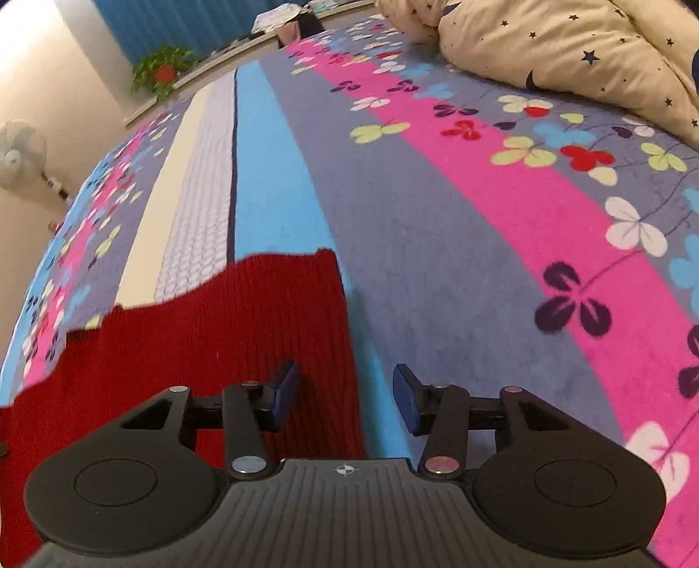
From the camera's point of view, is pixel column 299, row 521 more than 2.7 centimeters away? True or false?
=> True.
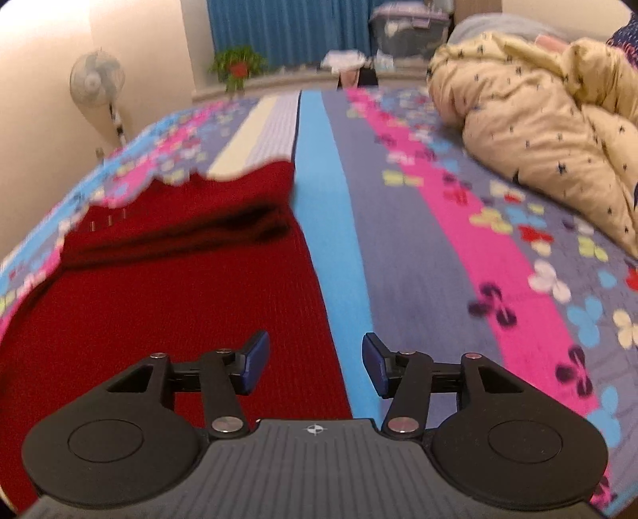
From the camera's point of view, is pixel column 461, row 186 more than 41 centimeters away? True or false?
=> True.
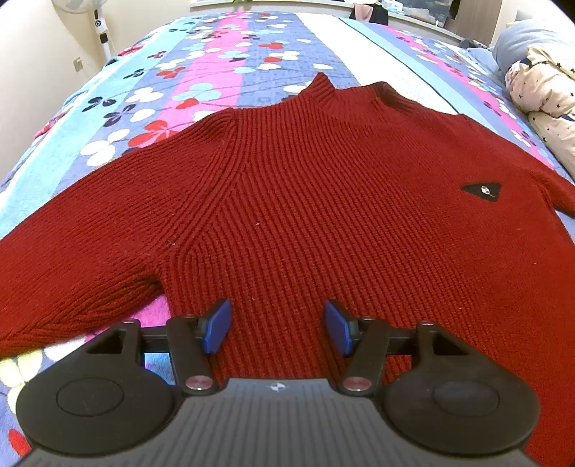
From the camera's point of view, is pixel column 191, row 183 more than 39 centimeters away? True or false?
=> False.
